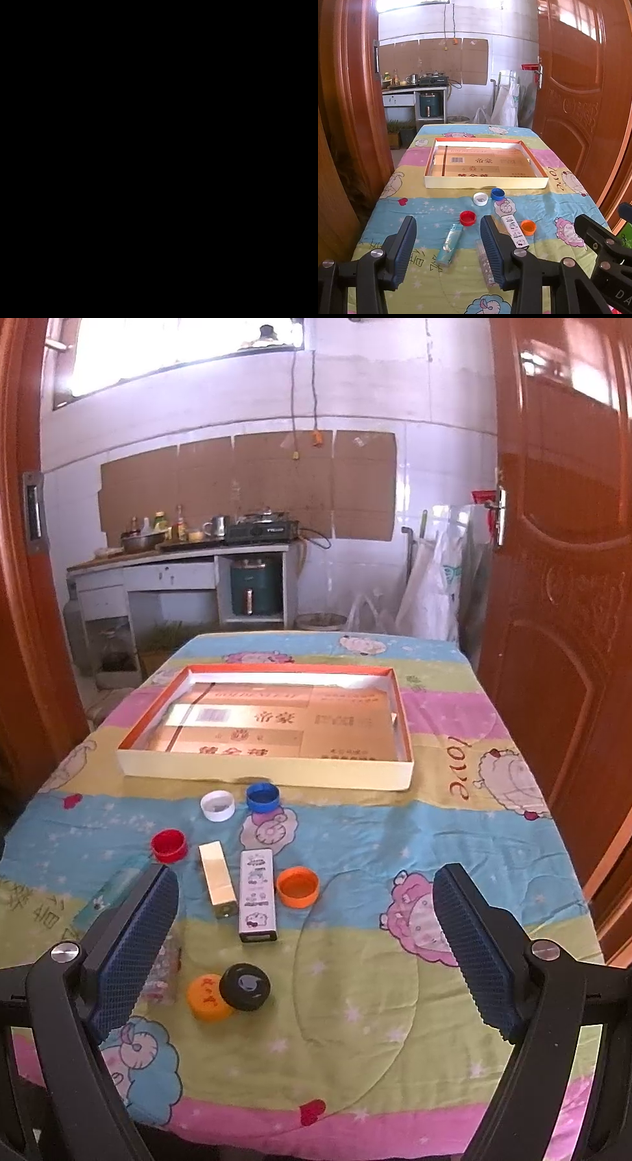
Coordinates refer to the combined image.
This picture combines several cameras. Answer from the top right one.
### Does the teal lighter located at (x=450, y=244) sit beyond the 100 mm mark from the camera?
Yes

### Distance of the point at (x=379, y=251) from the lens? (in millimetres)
The point at (x=379, y=251) sits about 65 mm away.

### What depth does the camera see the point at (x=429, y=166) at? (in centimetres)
42.3 cm, roughly.

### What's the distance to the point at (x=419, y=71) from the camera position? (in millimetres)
Maybe 1999 mm.

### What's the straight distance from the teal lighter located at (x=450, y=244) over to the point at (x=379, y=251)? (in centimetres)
roughly 19.9 cm

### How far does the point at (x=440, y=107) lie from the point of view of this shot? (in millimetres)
It's about 1878 mm away.

